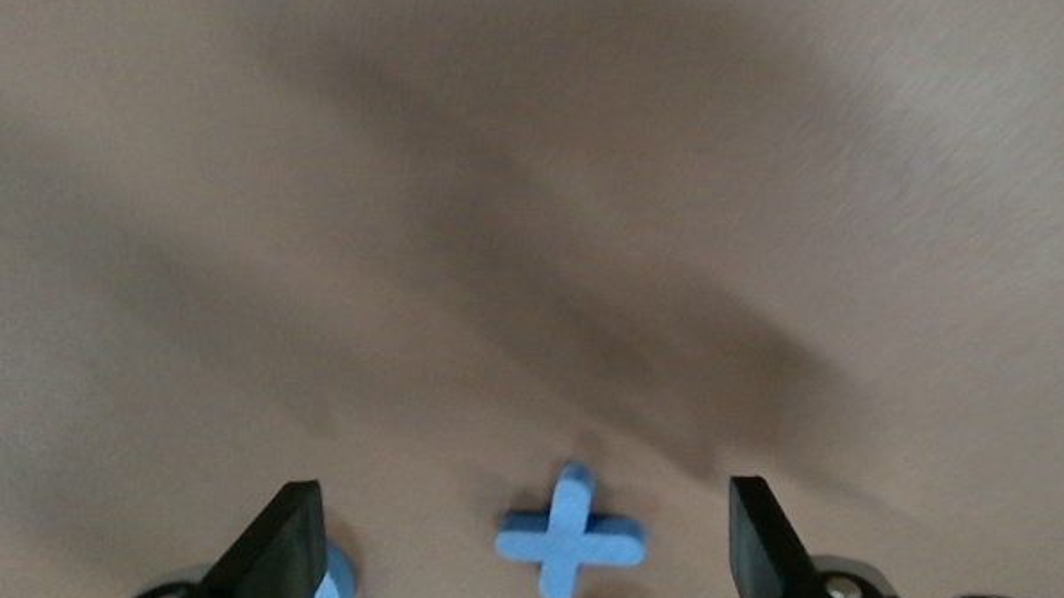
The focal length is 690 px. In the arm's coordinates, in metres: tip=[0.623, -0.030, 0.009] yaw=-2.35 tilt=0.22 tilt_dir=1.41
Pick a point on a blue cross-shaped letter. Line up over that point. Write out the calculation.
Blue cross-shaped letter: pixel (572, 534)
Where the gripper would land: (540, 456)
Offset right in the picture: about 0.009 m
Offset up in the picture: about -0.018 m
Picture right, in the arm's axes = (cos(yaw), sin(yaw)) = (cos(-2.35), sin(-2.35)) = (-0.703, -0.711)
Picture up, in the arm's axes = (-sin(yaw), cos(yaw)) = (0.711, -0.703)
Move = offset right * picture right + offset up * picture up = 0.009 * (-0.703, -0.711) + (-0.018) * (0.711, -0.703) = (-0.019, 0.006) m
Goal = tip + move = (0.623, -0.030) + (-0.019, 0.006) = (0.604, -0.024) m
Distance to move = sqrt((-0.019)^2 + 0.006^2) = 0.01992 m
Already lined up (within 0.02 m)? 0.01992 < 0.02, so yes
